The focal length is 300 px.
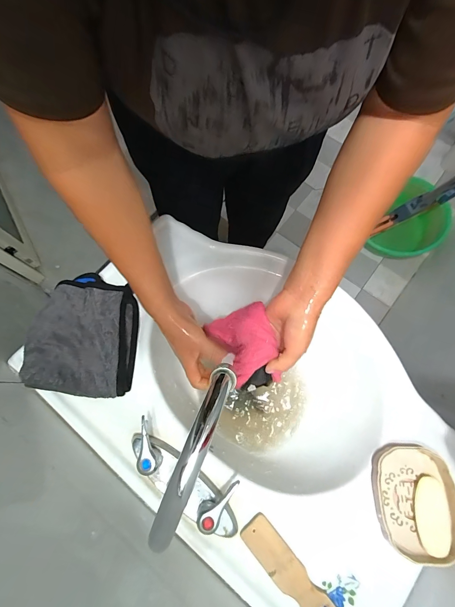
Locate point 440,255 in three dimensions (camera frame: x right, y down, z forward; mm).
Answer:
(867, -193, 1243)

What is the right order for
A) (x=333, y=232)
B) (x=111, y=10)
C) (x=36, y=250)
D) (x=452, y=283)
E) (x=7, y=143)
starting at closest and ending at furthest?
(x=111, y=10)
(x=333, y=232)
(x=452, y=283)
(x=36, y=250)
(x=7, y=143)

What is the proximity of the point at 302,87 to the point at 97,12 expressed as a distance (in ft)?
0.52

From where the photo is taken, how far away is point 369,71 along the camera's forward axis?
0.26 meters

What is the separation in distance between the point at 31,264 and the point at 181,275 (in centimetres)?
103.4

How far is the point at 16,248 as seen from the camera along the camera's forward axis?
1.14 m

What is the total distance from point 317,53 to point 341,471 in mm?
491

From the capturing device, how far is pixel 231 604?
0.36m

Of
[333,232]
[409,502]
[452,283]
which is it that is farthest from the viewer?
[452,283]

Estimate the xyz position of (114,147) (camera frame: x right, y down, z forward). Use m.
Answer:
(-0.126, -0.172, 0.331)

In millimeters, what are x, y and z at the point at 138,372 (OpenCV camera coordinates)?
(-136, 106, 443)

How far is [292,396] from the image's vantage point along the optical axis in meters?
0.53

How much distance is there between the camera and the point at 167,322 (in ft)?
1.31

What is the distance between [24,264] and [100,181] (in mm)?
1090

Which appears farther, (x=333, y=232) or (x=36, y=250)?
(x=36, y=250)

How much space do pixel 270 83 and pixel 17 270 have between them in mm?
1240

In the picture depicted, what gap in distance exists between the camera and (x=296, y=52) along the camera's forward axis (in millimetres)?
226

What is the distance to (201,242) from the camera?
20.19 inches

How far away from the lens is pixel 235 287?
52.0 centimetres

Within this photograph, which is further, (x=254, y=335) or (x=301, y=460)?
(x=301, y=460)

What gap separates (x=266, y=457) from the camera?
1.597 feet

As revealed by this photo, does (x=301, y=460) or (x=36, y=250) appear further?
(x=36, y=250)

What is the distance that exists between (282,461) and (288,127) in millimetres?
473
